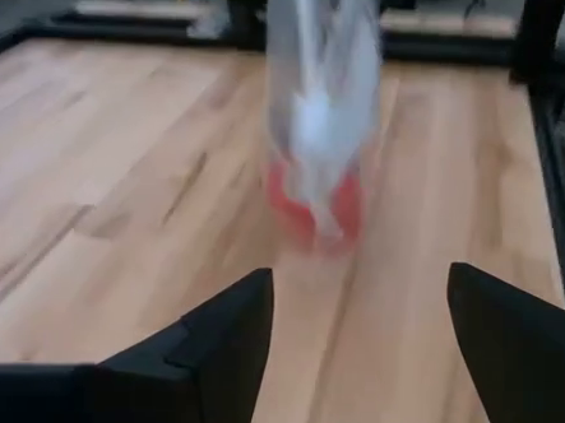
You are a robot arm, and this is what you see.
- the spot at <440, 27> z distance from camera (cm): 58.5
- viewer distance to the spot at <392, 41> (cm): 53.3
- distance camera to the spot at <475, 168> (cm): 35.5
